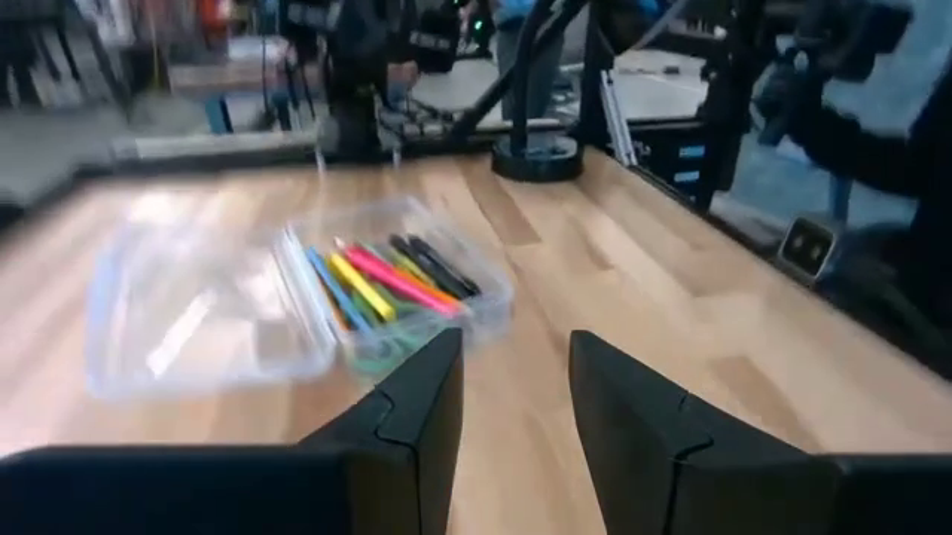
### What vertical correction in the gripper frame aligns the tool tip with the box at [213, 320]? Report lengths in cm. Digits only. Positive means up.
-10.6

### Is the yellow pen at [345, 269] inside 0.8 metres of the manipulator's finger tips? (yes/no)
Yes.

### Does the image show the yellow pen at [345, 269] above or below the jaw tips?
Above.

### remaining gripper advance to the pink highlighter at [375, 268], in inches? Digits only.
11.4

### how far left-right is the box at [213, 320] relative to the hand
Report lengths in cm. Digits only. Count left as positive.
+21.7

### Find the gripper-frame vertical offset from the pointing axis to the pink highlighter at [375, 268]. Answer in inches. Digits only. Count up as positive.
-3.2

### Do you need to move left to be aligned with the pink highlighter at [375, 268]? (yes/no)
Yes.

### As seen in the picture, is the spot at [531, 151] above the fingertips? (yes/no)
Yes.

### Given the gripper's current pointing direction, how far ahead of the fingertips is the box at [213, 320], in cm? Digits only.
23.8

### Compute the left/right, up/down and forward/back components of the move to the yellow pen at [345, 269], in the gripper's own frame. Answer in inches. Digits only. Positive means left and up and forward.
(+5.0, -3.3, +11.5)

